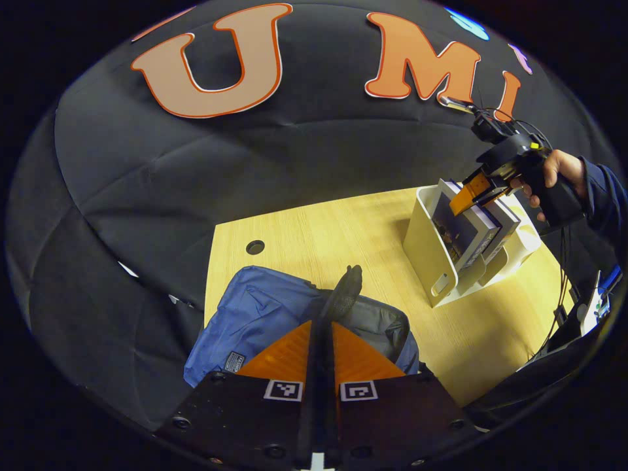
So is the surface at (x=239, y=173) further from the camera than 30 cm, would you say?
Yes

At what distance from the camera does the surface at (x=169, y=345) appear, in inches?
20.3

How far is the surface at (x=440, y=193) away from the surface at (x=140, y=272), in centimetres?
94.5

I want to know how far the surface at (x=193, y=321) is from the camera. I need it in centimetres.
72.1

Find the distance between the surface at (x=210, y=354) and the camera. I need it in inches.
11.0

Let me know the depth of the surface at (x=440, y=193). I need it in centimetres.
38.8

